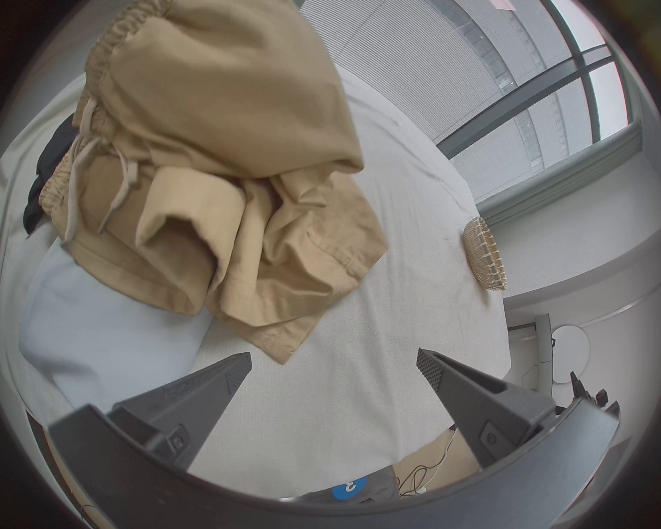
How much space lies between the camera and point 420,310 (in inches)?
10.68

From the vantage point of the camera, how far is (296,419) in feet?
0.420

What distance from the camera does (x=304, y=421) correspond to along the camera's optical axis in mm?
131

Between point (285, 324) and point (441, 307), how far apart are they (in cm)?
30.9

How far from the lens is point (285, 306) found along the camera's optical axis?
147mm

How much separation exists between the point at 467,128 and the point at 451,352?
4.977 feet

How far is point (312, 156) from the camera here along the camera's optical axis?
0.099 m

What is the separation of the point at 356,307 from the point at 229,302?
140 millimetres

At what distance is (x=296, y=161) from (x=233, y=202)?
0.145 feet

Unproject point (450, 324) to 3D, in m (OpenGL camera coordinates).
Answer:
(0.254, -0.125, -0.317)

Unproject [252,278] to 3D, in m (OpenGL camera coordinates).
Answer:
(-0.050, -0.009, -0.110)

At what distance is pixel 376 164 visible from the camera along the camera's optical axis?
0.344m

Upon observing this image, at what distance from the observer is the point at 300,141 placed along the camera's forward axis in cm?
8.9

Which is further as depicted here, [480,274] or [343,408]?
[480,274]

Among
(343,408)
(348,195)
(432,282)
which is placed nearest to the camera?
(343,408)

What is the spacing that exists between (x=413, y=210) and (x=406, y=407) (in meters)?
0.373

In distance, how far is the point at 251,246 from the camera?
11.0 cm

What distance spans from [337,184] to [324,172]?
8.3cm

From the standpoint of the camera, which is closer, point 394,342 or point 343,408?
point 343,408

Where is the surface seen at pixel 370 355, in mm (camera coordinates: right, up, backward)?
(48, -106, -190)

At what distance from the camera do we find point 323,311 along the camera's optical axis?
0.176 metres

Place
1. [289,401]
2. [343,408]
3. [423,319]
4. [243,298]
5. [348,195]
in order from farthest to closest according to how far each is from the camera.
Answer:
[423,319], [348,195], [343,408], [289,401], [243,298]

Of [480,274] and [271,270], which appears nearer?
[271,270]
